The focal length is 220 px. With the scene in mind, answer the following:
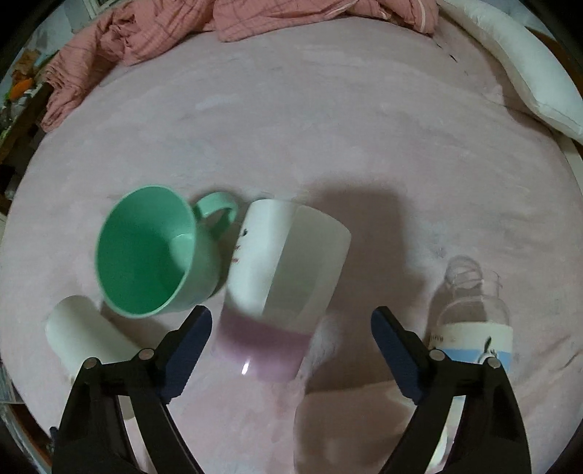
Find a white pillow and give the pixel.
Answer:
[525,80]

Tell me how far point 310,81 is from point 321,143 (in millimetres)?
146

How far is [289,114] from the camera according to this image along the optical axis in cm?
25.4

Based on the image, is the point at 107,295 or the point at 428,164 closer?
the point at 107,295

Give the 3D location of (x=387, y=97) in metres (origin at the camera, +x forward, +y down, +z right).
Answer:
(0.260, -0.224, 0.144)

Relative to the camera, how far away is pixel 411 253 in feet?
0.63

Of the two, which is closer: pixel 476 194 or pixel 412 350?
pixel 412 350

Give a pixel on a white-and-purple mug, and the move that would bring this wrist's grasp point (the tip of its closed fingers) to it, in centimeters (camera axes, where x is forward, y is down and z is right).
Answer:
(281,281), offset (-1.1, -1.8, -0.7)

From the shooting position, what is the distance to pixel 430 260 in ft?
0.61

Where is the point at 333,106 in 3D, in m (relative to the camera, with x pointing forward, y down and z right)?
(0.256, -0.189, 0.056)

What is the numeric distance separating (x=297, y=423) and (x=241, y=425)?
5.0 cm

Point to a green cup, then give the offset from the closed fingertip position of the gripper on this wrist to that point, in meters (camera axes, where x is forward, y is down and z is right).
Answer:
(153, 251), offset (0.056, -0.032, -0.132)

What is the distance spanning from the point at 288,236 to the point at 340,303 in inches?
3.63

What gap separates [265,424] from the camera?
0.15 m

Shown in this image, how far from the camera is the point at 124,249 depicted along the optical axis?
145 mm

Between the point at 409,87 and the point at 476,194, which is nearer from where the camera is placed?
the point at 476,194

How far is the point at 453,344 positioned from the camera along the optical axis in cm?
11.8

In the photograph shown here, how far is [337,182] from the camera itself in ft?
0.72

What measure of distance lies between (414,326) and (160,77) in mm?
638

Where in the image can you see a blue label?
(474, 328)

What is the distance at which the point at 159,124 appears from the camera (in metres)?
0.27
